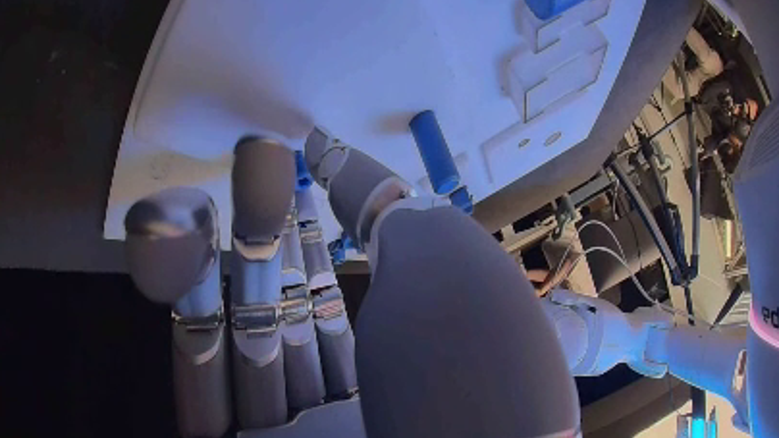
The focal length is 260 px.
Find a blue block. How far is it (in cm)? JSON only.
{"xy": [438, 161], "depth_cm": 13.0}
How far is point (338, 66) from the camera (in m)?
0.106
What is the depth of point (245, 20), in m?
0.073
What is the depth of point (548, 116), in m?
0.190
